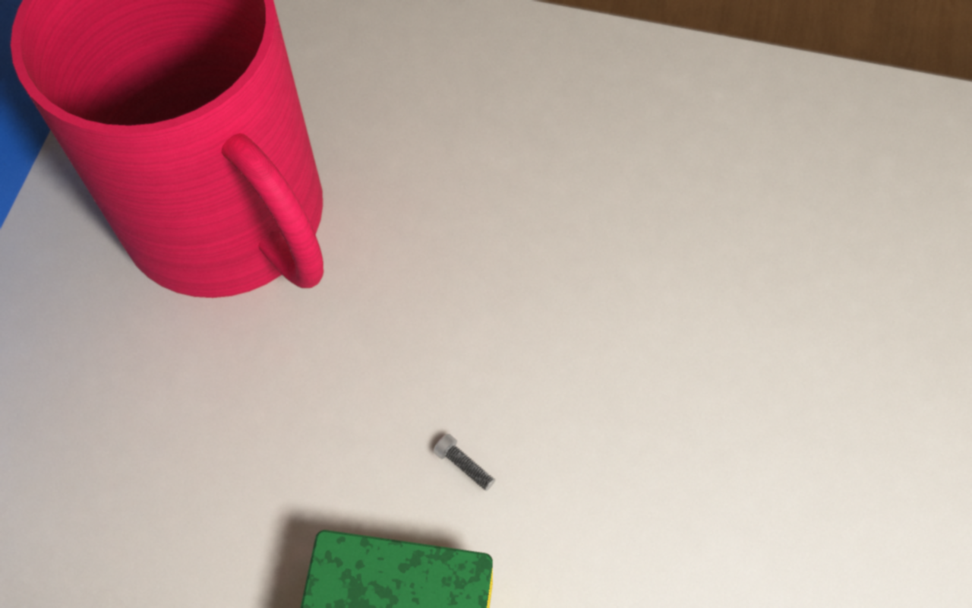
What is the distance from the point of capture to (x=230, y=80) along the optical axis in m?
0.445

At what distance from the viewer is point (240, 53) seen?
42.6cm

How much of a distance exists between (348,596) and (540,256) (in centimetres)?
16.3

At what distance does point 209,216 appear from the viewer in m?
0.387

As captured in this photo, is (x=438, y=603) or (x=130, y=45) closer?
(x=438, y=603)

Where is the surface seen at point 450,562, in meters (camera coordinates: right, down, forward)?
(-0.011, 0.083, 0.355)

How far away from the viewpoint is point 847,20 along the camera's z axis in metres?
1.340

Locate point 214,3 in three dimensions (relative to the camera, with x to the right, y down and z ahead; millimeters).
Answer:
(-99, -110, 402)

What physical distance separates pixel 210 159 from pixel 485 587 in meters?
0.165

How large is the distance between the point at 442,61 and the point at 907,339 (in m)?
0.230

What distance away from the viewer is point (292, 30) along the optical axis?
50.0cm

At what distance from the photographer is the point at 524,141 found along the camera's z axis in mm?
473

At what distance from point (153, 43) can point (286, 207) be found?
11.3 cm

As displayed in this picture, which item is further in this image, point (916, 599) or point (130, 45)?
point (130, 45)

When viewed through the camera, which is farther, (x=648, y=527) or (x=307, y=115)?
(x=307, y=115)

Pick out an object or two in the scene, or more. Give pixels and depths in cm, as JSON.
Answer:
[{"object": "mug", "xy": [191, 156], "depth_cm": 35.5}]

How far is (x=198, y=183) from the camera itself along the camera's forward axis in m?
0.368

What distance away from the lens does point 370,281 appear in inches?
17.49
